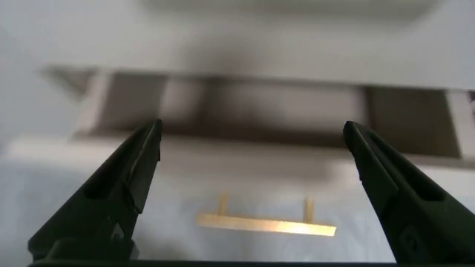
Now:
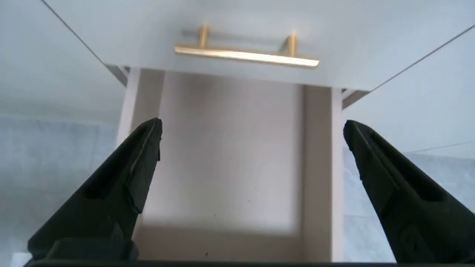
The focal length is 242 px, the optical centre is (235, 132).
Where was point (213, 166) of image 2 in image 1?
[232, 237]
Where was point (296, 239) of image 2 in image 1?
out of view
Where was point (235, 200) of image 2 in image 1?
out of view
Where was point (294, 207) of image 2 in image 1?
out of view
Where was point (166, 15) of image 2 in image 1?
out of view
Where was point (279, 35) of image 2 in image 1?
out of view
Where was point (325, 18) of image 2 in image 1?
out of view
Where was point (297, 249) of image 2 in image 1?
out of view
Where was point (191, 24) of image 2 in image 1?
out of view
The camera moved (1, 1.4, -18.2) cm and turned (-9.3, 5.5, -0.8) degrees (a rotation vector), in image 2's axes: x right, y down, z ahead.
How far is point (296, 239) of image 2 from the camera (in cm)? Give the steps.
In image 1: out of view, so can't triangulate
Depth by eye ≈ 49.2 cm
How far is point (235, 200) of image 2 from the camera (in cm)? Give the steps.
In image 1: out of view, so can't triangulate
Depth by eye ≈ 51.0 cm
